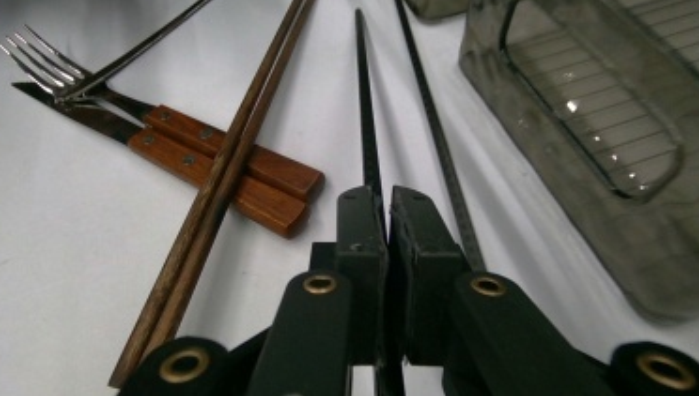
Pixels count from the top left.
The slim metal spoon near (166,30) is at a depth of 25 centimetres.
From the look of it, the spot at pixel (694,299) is 12 centimetres from the camera.
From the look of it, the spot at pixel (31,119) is 22 centimetres from the camera.
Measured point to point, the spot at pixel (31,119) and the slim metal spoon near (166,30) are 9 centimetres apart.
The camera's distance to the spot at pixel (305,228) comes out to 17 centimetres.
